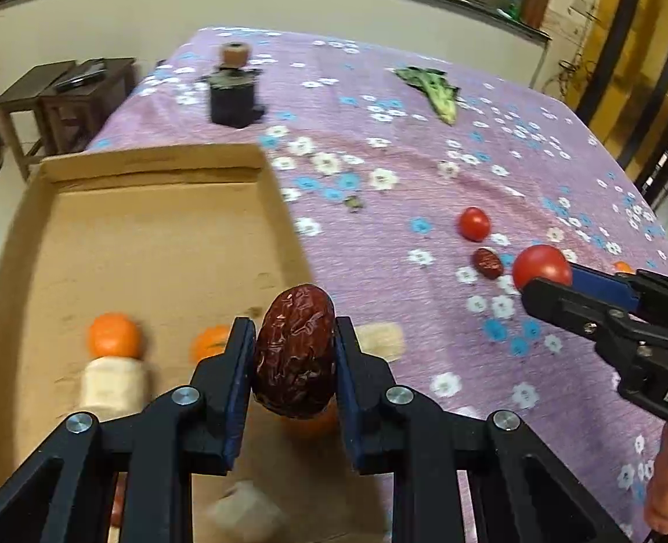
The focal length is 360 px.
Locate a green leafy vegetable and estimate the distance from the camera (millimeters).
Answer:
(434, 99), 486 millimeters

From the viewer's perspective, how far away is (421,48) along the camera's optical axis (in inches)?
46.93

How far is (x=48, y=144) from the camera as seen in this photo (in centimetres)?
101.2

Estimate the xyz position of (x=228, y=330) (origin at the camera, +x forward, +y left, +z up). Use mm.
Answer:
(190, 57, -33)

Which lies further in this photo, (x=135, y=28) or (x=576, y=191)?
(x=135, y=28)

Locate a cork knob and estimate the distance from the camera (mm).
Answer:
(234, 55), 318 mm

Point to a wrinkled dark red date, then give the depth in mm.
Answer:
(295, 357), 103 mm

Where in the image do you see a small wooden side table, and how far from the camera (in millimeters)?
(39, 82), 886 millimeters

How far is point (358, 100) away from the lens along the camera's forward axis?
46.1 cm

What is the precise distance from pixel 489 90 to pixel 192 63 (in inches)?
22.73

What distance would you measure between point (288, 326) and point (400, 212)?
246 millimetres

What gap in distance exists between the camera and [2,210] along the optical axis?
3.447 ft

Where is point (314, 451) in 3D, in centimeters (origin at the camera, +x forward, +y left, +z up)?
(18.8, 0.9, -10.4)

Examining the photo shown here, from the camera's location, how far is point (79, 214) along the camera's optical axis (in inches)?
9.34

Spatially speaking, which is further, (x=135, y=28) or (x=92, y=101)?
(x=135, y=28)

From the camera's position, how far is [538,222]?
1.174 feet

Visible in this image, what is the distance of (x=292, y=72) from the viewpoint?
49.1cm

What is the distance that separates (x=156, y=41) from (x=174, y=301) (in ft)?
4.524

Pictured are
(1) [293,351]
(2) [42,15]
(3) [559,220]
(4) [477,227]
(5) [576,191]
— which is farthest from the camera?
(2) [42,15]

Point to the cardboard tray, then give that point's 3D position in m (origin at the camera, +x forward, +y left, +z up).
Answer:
(19,227), at (0.183, 0.224, 0.026)

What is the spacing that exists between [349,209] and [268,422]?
19.8cm

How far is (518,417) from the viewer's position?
0.240ft
